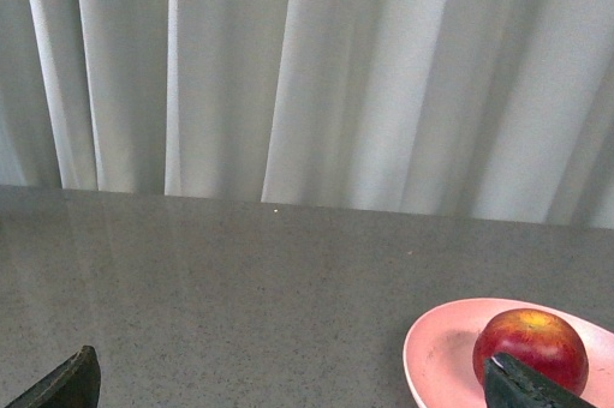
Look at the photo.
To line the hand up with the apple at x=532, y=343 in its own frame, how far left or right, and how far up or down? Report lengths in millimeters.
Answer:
214 mm right and 164 mm down
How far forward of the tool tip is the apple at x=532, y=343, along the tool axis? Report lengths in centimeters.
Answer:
20.8 cm
